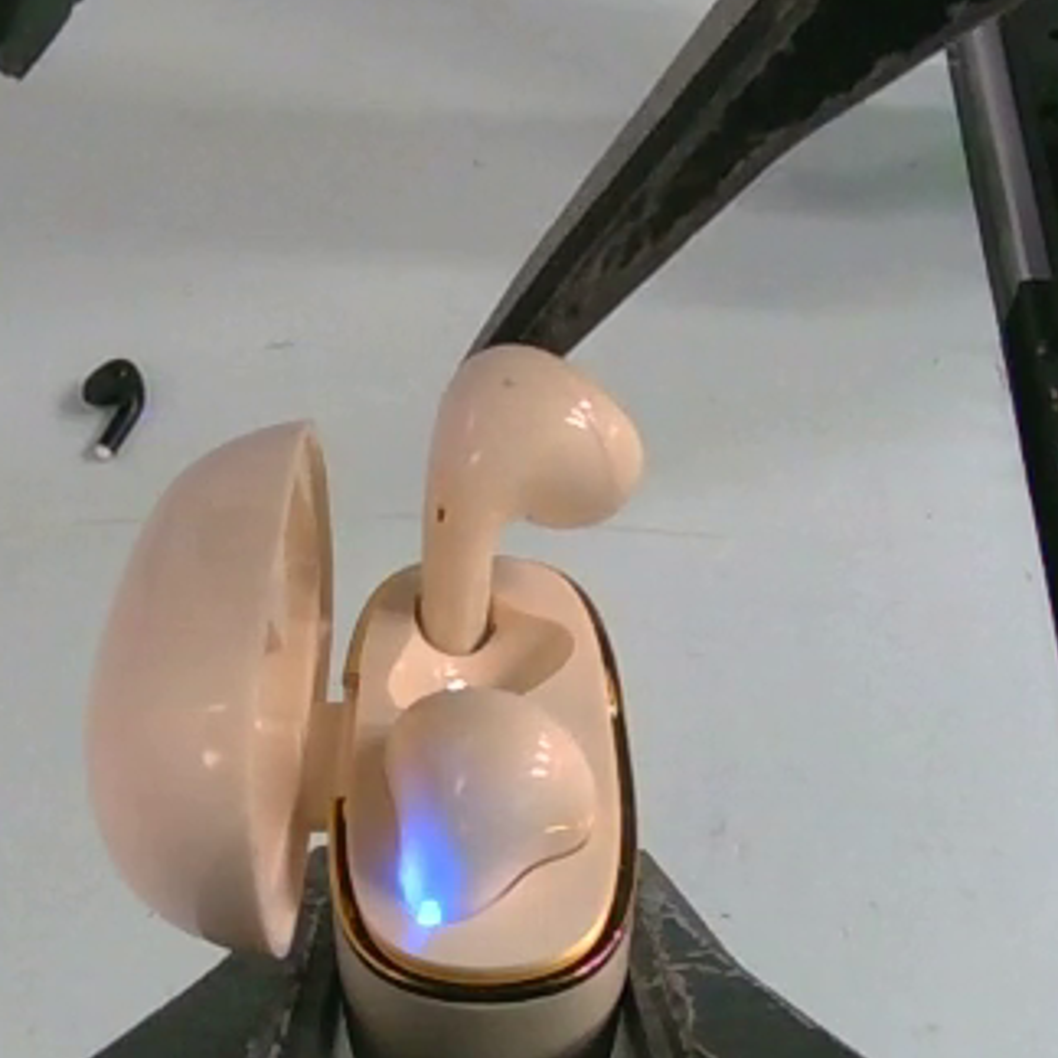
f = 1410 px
**depth of the cream earbud at (484, 762)
Give it in centimetres.**
10 centimeters.

